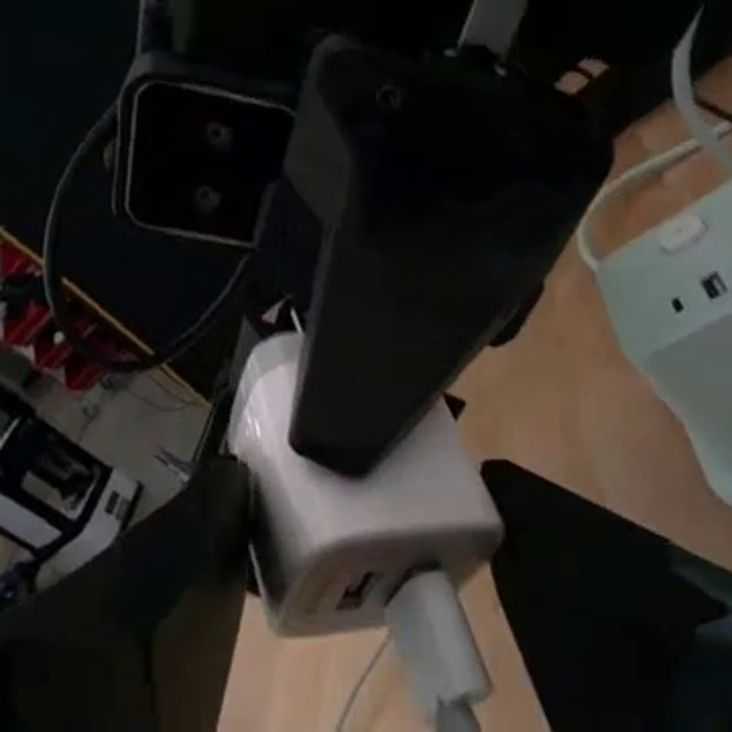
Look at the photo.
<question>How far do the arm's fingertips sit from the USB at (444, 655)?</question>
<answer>Roughly 0.030m.</answer>
